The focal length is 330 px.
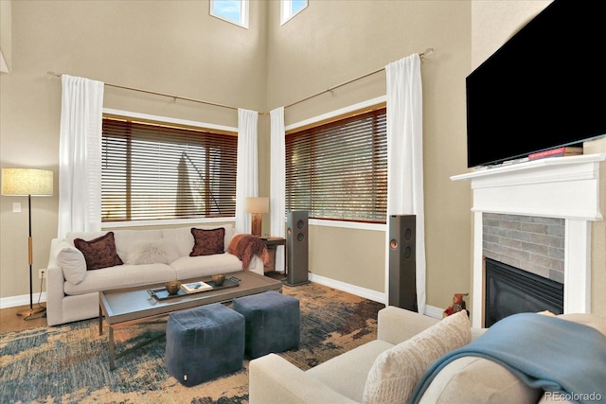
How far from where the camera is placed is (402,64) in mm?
3611

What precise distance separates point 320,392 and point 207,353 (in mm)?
1286

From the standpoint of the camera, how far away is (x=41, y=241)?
4000mm

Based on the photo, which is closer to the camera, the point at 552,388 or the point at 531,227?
the point at 552,388

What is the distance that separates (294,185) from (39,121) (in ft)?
11.2

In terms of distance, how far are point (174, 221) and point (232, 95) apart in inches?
89.2

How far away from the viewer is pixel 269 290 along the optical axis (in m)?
3.07

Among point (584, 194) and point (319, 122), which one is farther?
point (319, 122)

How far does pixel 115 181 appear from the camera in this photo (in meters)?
4.55

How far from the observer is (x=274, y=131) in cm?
554

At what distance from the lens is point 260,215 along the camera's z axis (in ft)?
17.4

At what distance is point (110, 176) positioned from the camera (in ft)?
14.8

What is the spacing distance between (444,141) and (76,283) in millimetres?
3897

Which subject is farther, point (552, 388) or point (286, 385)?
point (286, 385)

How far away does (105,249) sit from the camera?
3.72 meters

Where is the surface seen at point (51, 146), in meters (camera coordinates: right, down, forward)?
(-3.06, -0.68, 4.04)

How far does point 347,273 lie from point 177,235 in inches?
92.8

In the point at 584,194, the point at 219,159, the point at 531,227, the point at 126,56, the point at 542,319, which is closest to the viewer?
the point at 542,319

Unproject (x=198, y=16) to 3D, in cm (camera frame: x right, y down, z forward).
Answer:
(-162, -287, 513)

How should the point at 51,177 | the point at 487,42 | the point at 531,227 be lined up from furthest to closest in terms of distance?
the point at 51,177 → the point at 487,42 → the point at 531,227

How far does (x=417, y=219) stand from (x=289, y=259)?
1953 millimetres

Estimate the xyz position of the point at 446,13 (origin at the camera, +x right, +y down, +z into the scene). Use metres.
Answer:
(1.44, -1.89, 3.32)

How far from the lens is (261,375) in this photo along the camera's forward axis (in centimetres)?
129
